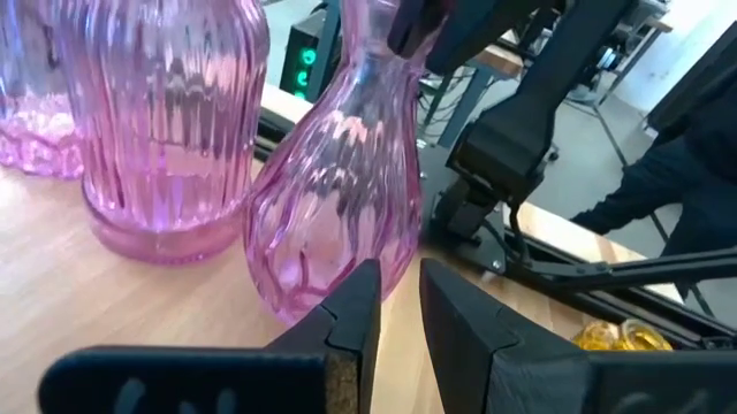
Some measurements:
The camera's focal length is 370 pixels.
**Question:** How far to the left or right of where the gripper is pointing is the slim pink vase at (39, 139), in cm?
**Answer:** Probably 14.4 centimetres left.

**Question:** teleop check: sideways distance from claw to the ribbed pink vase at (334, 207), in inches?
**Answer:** 0.8 inches left to line up with the ribbed pink vase at (334, 207).

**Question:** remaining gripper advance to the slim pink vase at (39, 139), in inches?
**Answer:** I'd say 2.1 inches.

